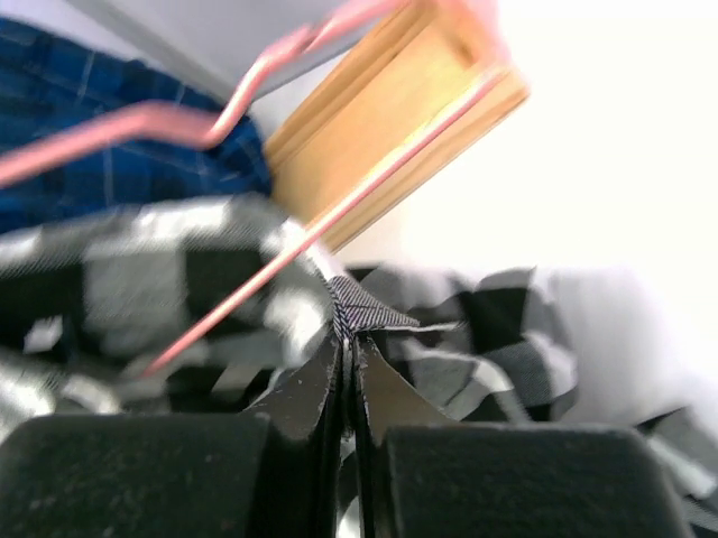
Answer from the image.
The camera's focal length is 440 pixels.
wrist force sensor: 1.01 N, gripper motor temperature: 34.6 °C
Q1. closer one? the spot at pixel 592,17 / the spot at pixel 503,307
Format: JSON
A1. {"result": "spot at pixel 503,307"}

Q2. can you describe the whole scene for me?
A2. a gripper at the bottom of the view is holding a pinched fold of black, grey and white checked fabric. a pink hanger stretches across the upper left, in front of a light wooden piece and some dark blue patterned cloth. the right side is mostly bright white.

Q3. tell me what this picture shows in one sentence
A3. a dark gripper is pinching a bit of checked fabric, with a pink hanger and some blue cloth nearby.

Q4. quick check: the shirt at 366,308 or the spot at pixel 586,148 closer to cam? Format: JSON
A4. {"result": "shirt at 366,308"}

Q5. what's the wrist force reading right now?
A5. the wrist force sensor reads 1.01 N.

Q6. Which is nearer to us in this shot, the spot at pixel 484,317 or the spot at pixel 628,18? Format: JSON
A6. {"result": "spot at pixel 484,317"}

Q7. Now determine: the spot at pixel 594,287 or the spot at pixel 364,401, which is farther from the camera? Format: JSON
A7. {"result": "spot at pixel 594,287"}

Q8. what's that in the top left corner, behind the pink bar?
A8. dark blue patterned cloth

